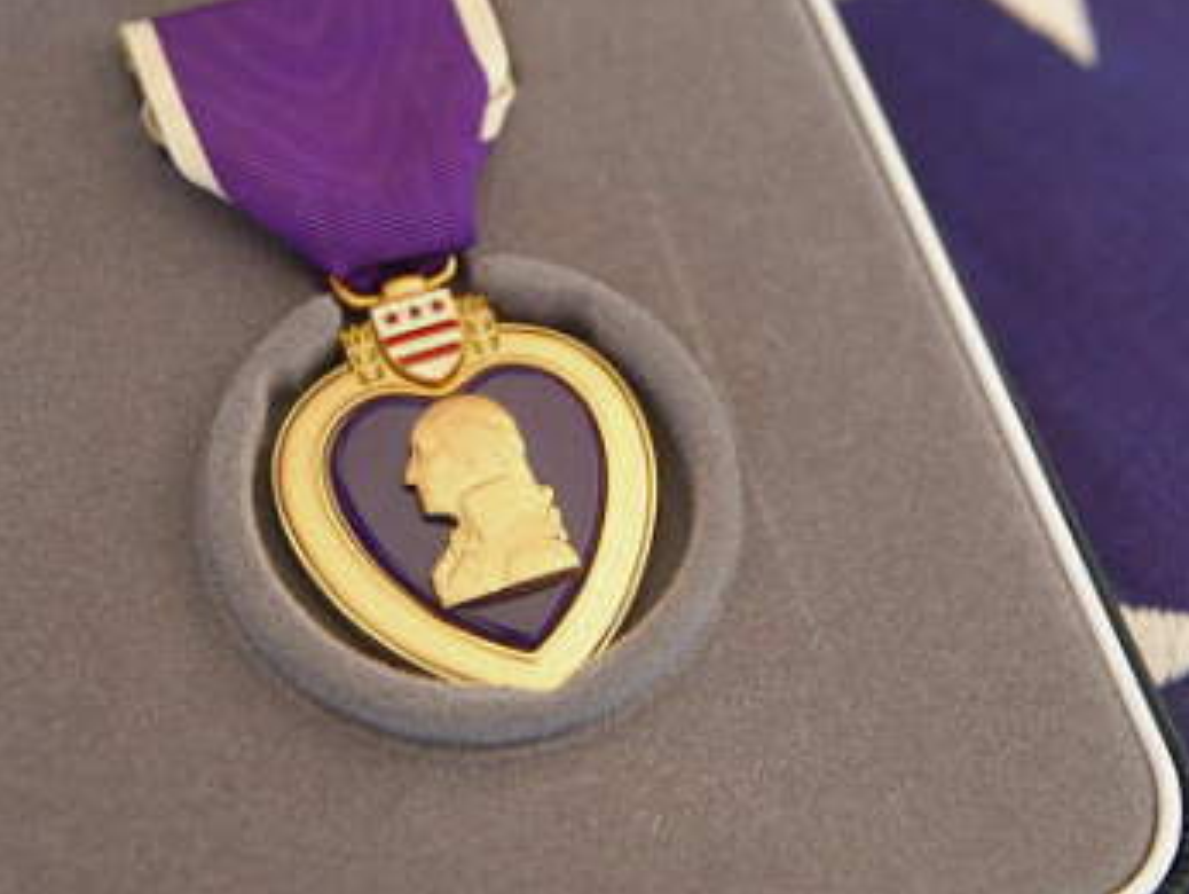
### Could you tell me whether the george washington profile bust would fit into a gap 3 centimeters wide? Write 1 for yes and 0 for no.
1

